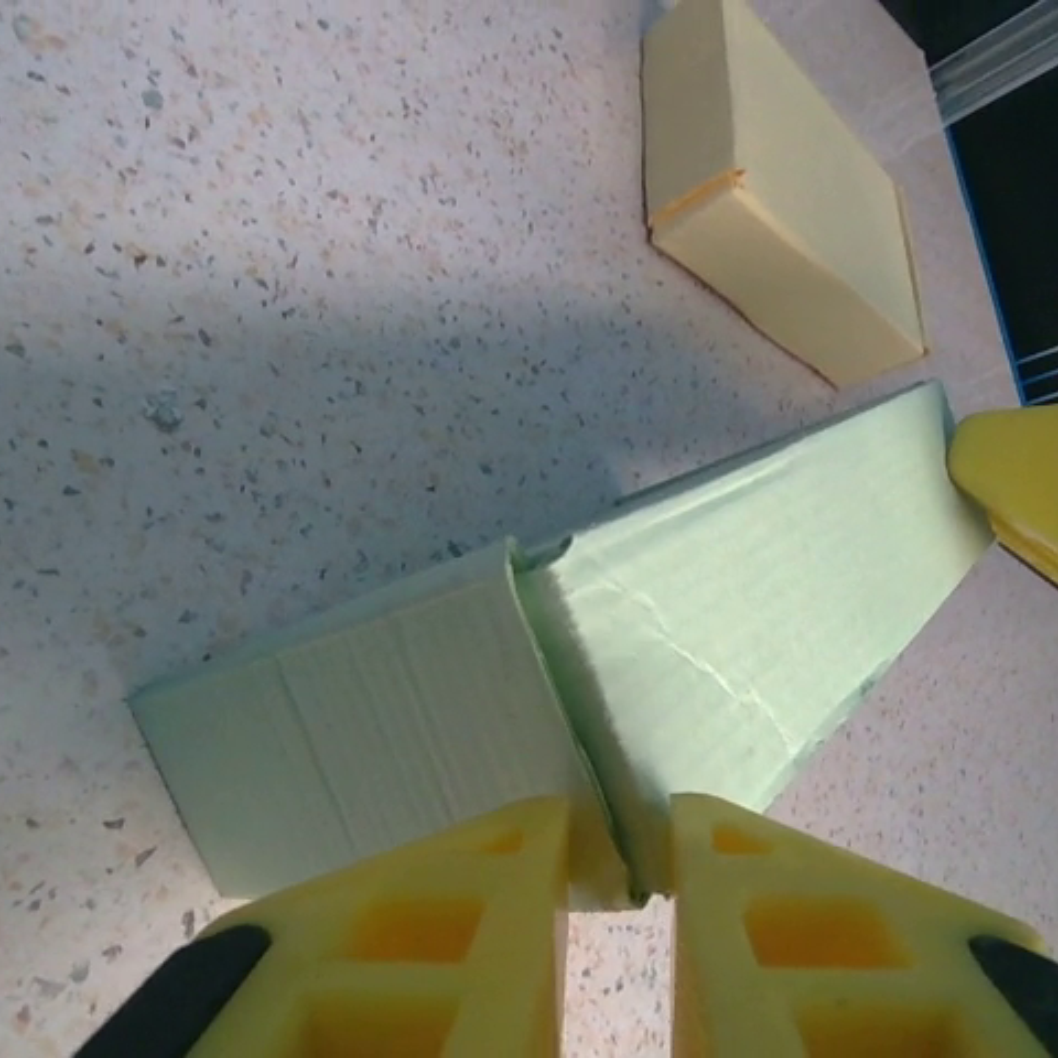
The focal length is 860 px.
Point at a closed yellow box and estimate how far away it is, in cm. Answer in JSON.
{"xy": [781, 188], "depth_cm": 31.8}
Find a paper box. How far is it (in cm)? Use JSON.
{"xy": [737, 618], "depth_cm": 10.9}
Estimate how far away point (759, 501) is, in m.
0.120
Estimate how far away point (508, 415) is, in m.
0.239
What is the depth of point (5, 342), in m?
0.149
